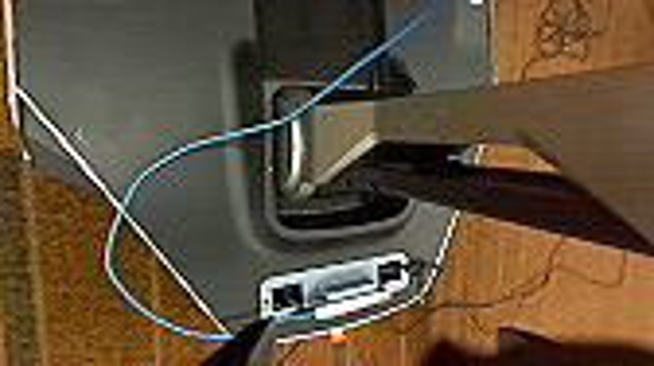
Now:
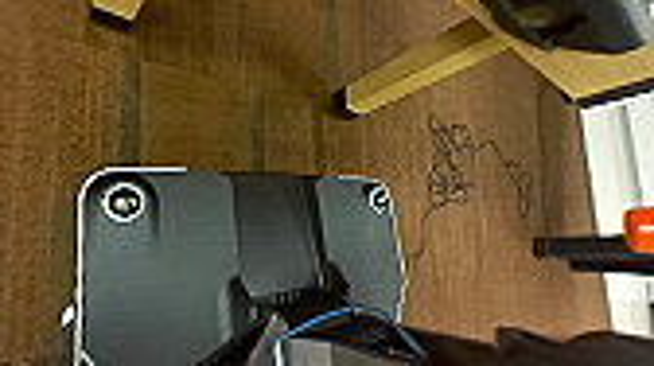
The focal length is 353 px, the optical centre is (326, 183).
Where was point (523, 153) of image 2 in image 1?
out of view
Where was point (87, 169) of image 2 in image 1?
out of view
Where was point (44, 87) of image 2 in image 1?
out of view
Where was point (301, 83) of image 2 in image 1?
out of view
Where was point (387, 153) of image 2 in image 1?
out of view
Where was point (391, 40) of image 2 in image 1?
out of view
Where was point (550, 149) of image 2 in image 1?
out of view
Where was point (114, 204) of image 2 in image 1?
out of view
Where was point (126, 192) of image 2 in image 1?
out of view
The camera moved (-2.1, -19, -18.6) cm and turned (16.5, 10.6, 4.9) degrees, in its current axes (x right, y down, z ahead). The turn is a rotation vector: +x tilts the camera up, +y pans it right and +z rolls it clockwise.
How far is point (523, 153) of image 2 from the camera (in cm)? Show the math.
Same point in image 1: out of view, so can't triangulate
Depth by eye ≈ 199.2 cm
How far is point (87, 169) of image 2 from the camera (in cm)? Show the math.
Same point in image 1: out of view, so can't triangulate
Depth by eye ≈ 73.1 cm
